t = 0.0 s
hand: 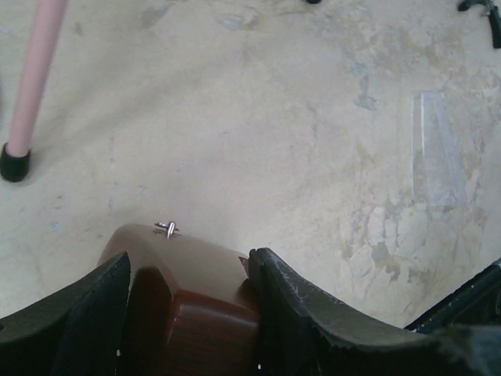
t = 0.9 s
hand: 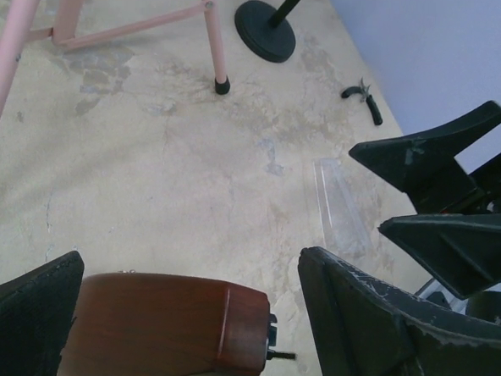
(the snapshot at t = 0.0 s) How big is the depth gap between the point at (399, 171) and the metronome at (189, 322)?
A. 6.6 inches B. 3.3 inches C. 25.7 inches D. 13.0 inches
D. 13.0 inches
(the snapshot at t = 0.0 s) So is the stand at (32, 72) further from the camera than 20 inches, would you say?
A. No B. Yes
A. No
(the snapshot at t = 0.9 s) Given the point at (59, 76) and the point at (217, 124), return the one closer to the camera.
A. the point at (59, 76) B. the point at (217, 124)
A. the point at (59, 76)
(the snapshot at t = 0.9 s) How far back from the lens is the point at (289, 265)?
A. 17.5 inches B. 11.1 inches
A. 17.5 inches
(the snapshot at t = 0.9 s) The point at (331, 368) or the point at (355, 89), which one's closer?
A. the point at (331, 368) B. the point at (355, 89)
A. the point at (331, 368)
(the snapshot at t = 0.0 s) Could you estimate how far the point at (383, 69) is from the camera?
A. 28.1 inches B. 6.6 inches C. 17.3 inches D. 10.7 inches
C. 17.3 inches
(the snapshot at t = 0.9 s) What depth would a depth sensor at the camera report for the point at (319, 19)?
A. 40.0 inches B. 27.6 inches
B. 27.6 inches
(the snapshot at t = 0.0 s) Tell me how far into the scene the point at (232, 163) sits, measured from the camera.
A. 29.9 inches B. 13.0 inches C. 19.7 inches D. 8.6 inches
B. 13.0 inches
